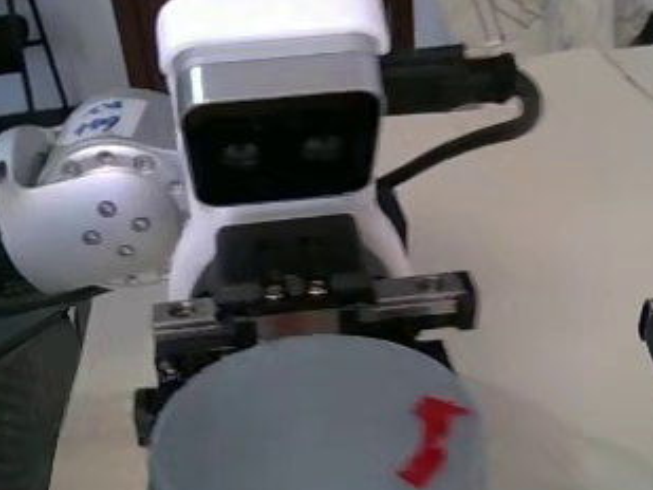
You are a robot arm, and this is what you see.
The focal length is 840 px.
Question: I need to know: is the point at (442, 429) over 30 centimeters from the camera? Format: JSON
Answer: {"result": false}

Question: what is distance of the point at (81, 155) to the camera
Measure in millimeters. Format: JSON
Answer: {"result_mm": 265}

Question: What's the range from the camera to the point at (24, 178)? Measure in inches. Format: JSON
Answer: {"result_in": 10.7}

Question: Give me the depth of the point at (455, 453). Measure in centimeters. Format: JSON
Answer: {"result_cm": 11.3}

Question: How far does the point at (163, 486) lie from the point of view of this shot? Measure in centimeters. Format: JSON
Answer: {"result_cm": 11.1}

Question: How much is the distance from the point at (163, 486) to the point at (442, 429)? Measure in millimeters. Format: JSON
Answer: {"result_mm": 39}

